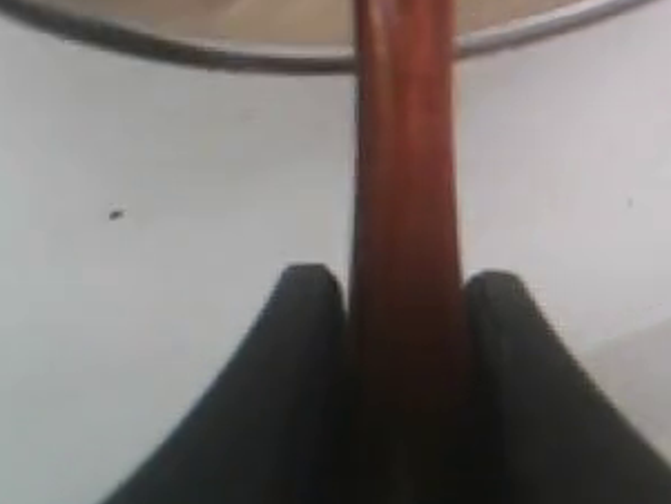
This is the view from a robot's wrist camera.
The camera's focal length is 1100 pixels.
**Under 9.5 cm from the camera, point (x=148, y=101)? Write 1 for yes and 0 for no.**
0

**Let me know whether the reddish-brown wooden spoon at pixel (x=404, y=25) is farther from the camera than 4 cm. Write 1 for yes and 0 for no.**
1

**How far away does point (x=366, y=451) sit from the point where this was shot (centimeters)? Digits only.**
10.5

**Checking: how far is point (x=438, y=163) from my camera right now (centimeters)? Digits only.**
10.2

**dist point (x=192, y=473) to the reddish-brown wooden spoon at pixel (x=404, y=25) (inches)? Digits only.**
1.7

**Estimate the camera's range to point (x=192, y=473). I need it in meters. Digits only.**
0.083

